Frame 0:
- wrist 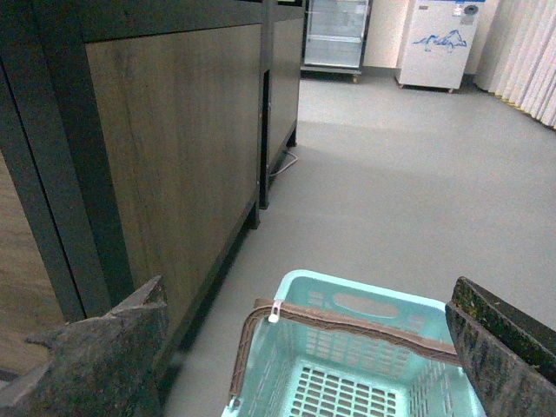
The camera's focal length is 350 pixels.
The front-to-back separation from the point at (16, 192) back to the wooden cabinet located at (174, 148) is 16.4 cm.
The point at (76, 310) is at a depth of 36.9 cm.
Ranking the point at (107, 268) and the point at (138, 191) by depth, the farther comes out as the point at (138, 191).
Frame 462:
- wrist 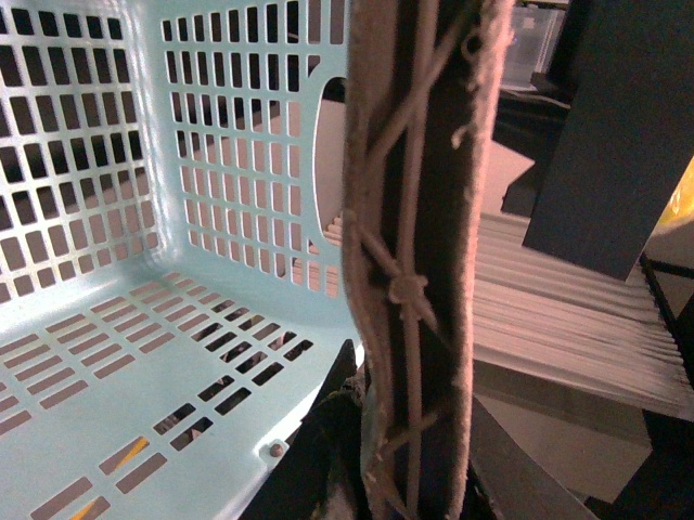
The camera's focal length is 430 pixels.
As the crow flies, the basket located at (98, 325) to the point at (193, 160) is 13.7 cm.
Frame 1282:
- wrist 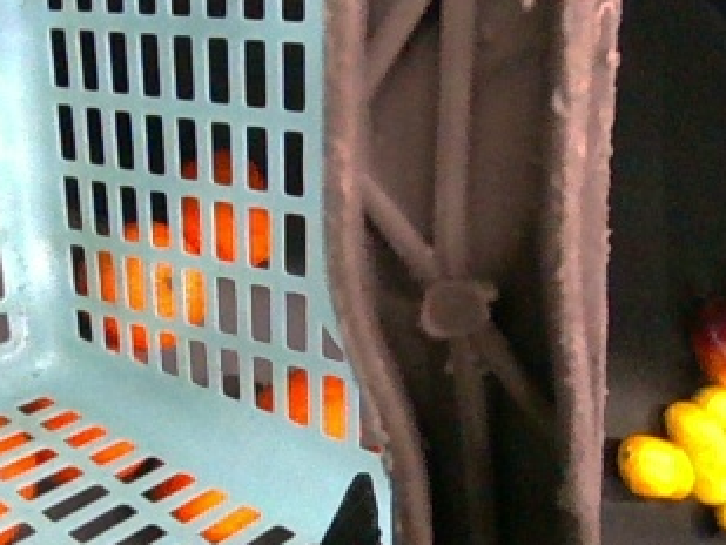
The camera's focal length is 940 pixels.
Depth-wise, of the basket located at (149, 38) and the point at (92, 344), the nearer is the basket located at (149, 38).
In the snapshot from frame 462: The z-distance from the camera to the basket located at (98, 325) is 30.5 cm.
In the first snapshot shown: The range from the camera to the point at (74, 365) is 6.4 cm.
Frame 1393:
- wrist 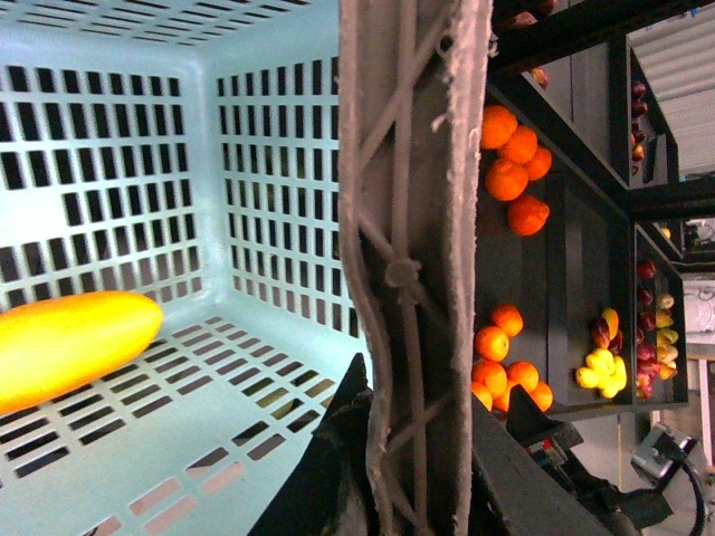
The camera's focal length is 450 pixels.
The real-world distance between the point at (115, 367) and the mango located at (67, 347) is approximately 3.7 cm.
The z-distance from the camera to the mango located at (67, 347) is 24.6 cm.
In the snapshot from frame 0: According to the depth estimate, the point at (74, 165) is 27.6 cm from the camera.
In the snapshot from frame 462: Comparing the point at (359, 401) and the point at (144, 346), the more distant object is the point at (144, 346).
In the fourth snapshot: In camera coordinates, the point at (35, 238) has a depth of 26.6 cm.
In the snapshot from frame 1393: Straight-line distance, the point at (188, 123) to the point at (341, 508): 32.1 cm.
